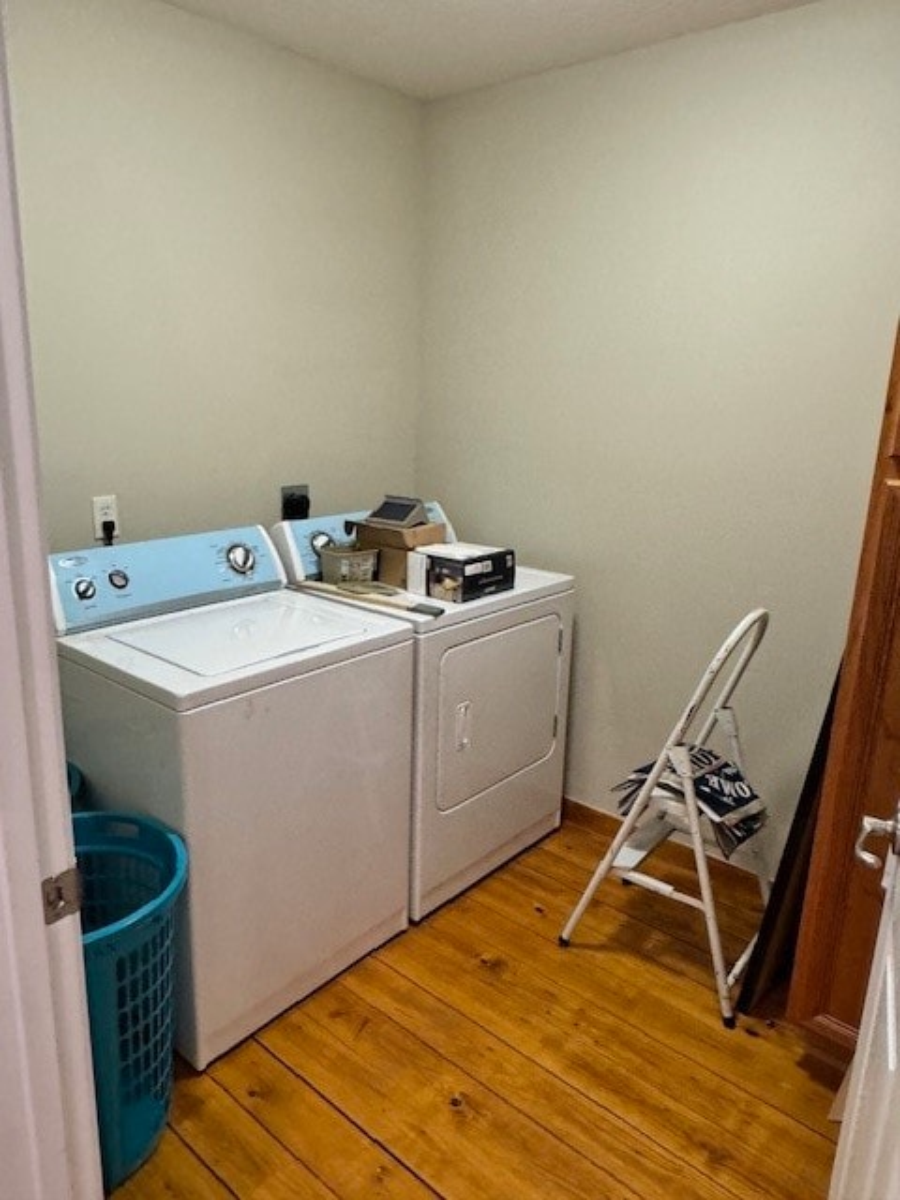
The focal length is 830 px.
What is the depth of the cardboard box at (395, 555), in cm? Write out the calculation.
Endpoints: (355, 540), (446, 540)
Physical size ≈ 26.3 cm
Size in the image = 446 - 355 = 91 px
Distance = focal length × physical size / size in the image = 830 × 26.3 / 91 = 239.9 cm
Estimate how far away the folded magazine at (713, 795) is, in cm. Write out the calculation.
Endpoints: (632, 772), (764, 825)
Physical size ≈ 35.2 cm
Size in the image = √((764 - 632)² + (825 - 772)²) = 142 px
Distance = focal length × physical size / size in the image = 830 × 35.2 / 142 = 205.7 cm
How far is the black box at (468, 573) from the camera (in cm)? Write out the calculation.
Endpoints: (407, 571), (516, 575)
Physical size ≈ 30.1 cm
Size in the image = √((516 - 407)² + (575 - 571)²) = 109 px
Distance = focal length × physical size / size in the image = 830 × 30.1 / 109 = 229.2 cm
